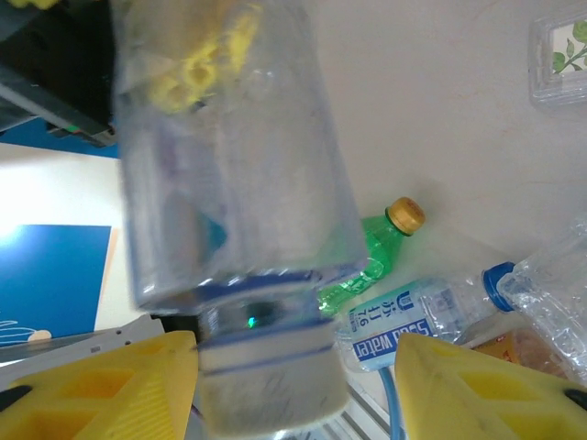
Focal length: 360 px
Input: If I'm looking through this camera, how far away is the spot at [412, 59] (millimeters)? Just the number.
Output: 345
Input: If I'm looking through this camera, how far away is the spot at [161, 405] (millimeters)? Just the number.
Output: 71
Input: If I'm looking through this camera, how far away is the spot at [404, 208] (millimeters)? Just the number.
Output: 301
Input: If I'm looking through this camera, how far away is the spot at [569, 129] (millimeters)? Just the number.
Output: 252
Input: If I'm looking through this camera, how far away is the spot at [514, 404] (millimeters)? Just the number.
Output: 59
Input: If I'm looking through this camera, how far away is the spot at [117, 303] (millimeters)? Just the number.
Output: 708
